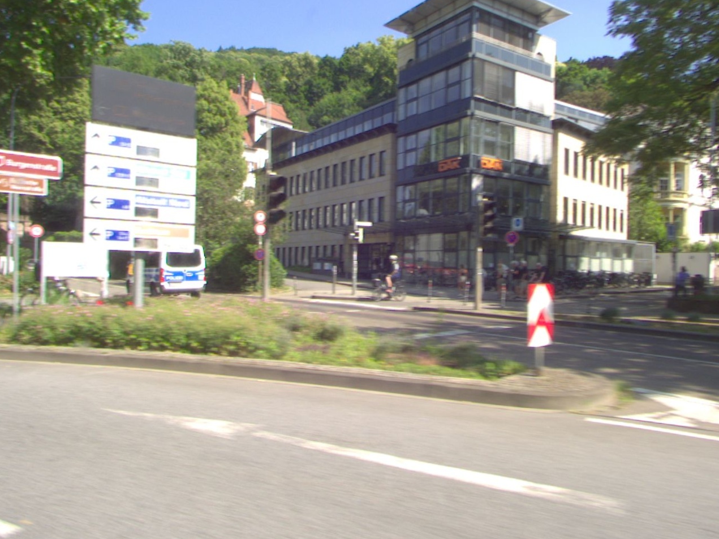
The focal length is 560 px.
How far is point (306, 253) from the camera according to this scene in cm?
5125

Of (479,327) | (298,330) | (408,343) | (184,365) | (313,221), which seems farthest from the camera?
(313,221)

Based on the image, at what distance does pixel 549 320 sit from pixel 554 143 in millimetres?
34403

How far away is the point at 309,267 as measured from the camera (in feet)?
157

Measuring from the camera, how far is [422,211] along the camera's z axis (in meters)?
41.7

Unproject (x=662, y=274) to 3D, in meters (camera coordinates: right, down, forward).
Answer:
(25.63, 0.39, 46.95)

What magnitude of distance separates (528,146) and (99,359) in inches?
1267

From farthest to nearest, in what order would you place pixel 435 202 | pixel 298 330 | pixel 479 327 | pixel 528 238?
pixel 435 202, pixel 528 238, pixel 479 327, pixel 298 330

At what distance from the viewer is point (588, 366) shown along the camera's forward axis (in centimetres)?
883

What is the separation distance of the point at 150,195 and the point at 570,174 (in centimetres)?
3430

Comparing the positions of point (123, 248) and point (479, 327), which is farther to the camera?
point (479, 327)

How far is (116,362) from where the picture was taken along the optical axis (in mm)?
8389

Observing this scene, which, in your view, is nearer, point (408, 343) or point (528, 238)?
point (408, 343)

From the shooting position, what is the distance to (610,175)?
43977mm

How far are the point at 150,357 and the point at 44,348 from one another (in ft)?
6.67

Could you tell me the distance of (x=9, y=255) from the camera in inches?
1137

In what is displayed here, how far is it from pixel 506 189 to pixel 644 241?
14.2 m

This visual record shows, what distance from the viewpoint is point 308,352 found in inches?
322

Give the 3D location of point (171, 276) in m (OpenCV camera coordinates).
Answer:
(-7.66, 0.29, 22.69)

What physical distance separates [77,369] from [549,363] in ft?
23.6

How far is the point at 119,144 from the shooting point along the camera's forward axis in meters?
10.9

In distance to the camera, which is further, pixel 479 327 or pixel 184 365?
pixel 479 327

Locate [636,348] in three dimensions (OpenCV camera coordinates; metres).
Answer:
(5.50, 1.49, 11.01)
